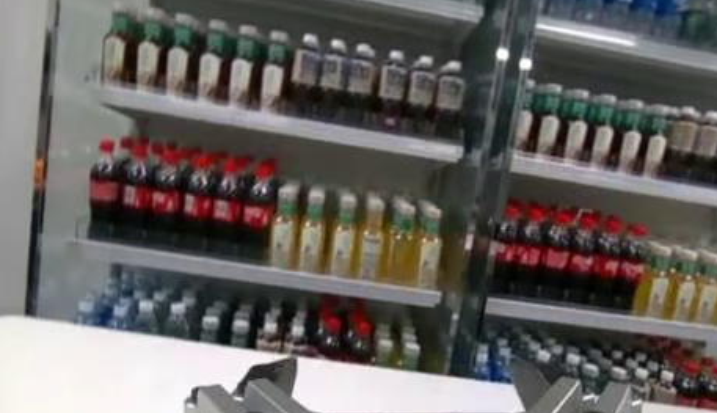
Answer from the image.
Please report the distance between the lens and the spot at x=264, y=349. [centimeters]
approx. 125.2 cm

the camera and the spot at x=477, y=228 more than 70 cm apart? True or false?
true

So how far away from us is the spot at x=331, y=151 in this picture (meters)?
approx. 1.534 m

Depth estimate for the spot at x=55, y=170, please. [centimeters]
approx. 117.9 cm

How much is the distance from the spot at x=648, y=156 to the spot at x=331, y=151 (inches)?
approx. 34.1 in

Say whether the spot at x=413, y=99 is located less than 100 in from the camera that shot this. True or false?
true

